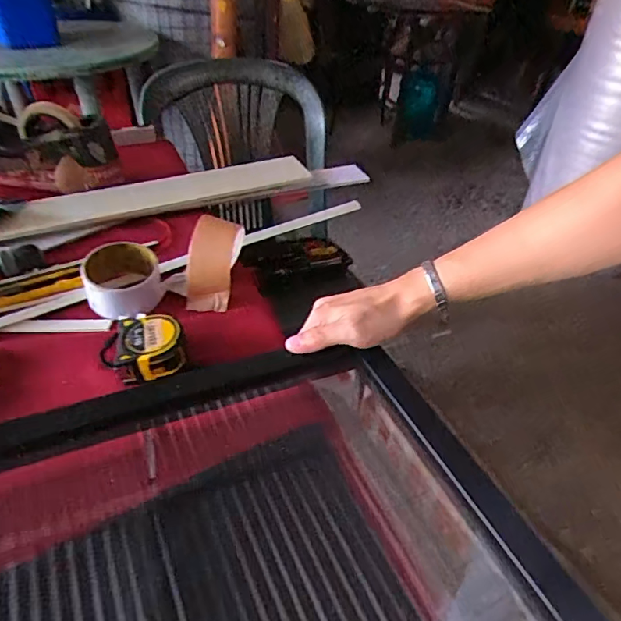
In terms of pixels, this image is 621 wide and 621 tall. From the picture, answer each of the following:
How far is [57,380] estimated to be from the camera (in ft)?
1.592

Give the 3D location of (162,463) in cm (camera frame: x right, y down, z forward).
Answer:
(-12.9, 13.4, 42.7)

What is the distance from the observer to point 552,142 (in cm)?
205.5

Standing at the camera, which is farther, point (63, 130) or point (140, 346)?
point (63, 130)

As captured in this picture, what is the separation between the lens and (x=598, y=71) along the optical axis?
1966 mm

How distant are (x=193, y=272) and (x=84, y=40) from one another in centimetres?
202.8

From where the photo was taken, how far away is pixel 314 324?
0.455 m

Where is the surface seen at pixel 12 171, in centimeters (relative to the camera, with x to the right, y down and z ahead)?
(-47.3, -22.1, 77.5)

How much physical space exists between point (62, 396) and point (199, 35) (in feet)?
7.779

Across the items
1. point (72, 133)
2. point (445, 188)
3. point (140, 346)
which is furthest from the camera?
point (445, 188)

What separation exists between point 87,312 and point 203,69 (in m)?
0.790

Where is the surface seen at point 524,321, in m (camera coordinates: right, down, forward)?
(0.271, 0.014, 0.618)

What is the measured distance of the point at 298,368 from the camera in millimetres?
460

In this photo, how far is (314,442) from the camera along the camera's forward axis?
0.474m

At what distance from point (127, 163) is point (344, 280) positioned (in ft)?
1.921

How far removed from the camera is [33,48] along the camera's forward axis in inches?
73.55

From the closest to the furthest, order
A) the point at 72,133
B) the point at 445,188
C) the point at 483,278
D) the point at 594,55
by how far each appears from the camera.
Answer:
the point at 483,278 → the point at 72,133 → the point at 594,55 → the point at 445,188

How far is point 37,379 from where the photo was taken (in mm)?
484

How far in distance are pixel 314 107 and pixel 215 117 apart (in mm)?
250

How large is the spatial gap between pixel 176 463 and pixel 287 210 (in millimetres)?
783

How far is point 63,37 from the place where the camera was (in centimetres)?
198.7

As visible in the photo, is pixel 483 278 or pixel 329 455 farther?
pixel 329 455

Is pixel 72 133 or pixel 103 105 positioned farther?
pixel 103 105
